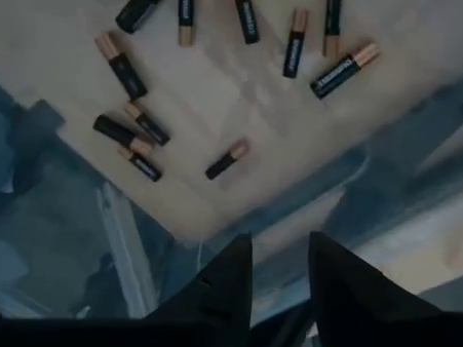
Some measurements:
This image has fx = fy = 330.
> Tell me which way, left or right, the TCP should go for the black-and-copper battery at column 115, row 56.
Left.
> Distance of the black-and-copper battery at column 115, row 56 from the lens, in centimetres?
About 23.1 cm.
